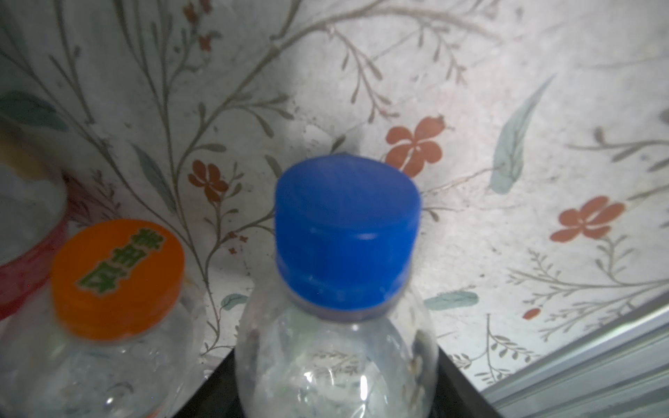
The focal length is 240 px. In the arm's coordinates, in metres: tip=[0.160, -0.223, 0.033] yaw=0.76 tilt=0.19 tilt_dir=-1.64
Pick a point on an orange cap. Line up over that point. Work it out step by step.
Orange cap: at (115, 275)
Going straight down, the gripper lands at: (339, 291)
Error right in the image: about -0.058 m
Error up in the image: about 0.044 m
Image right, in the arm's axes = (cos(yaw), sin(yaw)) = (cos(0.76), sin(0.76)) = (0.725, 0.689)
Image up, in the arm's axes = (-sin(yaw), cos(yaw)) = (-0.689, 0.725)
Move = error right * image right + error up * image up = -0.058 * (0.725, 0.689) + 0.044 * (-0.689, 0.725) = (-0.072, -0.008) m
New position = tip + move = (0.160, -0.223) + (-0.072, -0.008) = (0.088, -0.231) m
Length of the move = sqrt((-0.072)^2 + (-0.008)^2) = 0.072 m
Lined up already (within 0.02 m)? 0.072 >= 0.02, so no
